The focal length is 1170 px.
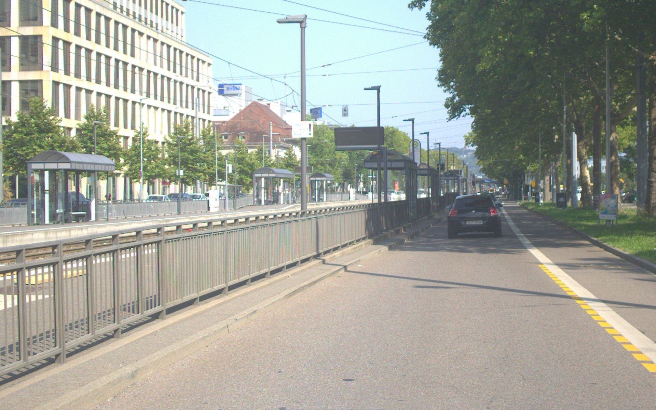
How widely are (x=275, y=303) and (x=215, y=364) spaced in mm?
4454

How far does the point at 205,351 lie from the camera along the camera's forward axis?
10786 millimetres

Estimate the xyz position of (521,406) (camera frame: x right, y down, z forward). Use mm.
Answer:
(1425, 1490, 8540)

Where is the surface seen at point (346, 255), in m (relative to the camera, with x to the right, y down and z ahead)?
(0.45, 1.15, 24.84)

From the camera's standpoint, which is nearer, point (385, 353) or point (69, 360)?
point (69, 360)

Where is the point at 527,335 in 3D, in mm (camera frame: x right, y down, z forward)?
(2199, 1453, 12762)

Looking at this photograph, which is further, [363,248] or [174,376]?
[363,248]

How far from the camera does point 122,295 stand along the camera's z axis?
10459 mm

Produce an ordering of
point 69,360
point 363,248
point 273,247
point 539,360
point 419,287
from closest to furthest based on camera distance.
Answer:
point 69,360
point 539,360
point 273,247
point 419,287
point 363,248

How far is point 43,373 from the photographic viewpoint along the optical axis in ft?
29.3

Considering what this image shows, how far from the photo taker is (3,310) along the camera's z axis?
795 cm

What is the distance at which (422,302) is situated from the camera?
1653 cm

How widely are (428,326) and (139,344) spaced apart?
13.9 ft

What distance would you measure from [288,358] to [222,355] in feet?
2.10

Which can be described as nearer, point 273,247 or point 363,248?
point 273,247

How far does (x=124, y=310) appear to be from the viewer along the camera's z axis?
34.6ft

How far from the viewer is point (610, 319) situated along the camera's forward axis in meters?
14.7

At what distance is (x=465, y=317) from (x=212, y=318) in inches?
133

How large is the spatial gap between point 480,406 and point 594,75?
2112 inches

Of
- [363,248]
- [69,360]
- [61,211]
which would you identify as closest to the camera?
[69,360]

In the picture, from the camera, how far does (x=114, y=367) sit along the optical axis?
9.34 m

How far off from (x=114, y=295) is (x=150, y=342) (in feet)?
2.50

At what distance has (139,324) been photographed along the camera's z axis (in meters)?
10.9
